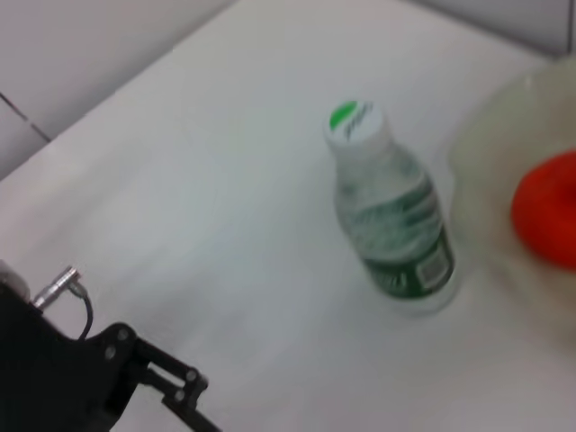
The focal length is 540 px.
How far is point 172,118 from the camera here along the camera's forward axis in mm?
617

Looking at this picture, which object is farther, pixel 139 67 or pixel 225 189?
pixel 139 67

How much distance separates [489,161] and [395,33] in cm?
23.3

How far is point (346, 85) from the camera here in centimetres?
54.8

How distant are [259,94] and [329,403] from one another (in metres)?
0.342

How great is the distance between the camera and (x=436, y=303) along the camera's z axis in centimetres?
37.1

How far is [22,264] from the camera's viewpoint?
0.566 meters

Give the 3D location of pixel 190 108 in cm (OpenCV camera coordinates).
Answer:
(-11.7, -12.3, 61.6)

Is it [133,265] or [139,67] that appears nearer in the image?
[133,265]

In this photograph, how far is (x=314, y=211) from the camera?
18.48 inches

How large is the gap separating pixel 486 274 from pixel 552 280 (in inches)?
2.00

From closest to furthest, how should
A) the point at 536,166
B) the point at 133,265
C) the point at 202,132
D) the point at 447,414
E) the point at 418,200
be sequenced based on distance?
1. the point at 418,200
2. the point at 447,414
3. the point at 536,166
4. the point at 133,265
5. the point at 202,132

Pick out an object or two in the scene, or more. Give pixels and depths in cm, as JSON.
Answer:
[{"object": "orange", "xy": [549, 220], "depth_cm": 33.9}, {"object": "bottle", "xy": [391, 226], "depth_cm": 29.9}]

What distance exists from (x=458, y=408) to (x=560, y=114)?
220 mm

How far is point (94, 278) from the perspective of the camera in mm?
517

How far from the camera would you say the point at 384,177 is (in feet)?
0.926

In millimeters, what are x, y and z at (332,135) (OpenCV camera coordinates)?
(19, -40, 265)

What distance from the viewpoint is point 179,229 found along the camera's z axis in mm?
515
